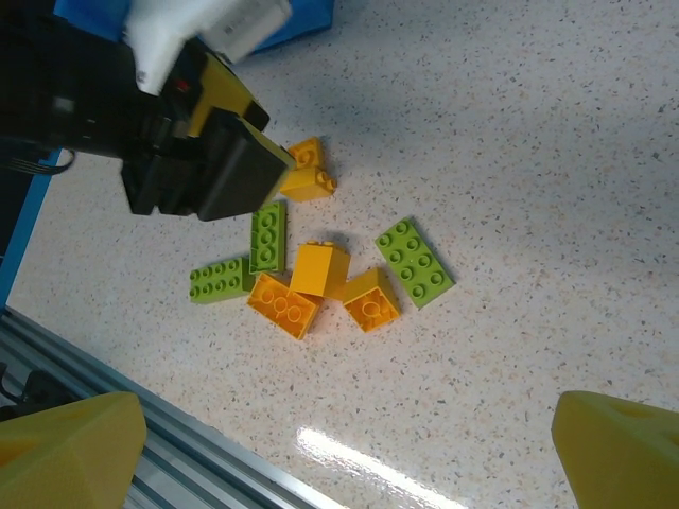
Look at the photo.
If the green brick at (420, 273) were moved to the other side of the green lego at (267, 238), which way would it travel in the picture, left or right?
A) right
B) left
B) left
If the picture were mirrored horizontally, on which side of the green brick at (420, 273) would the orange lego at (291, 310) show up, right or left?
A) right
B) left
A) right
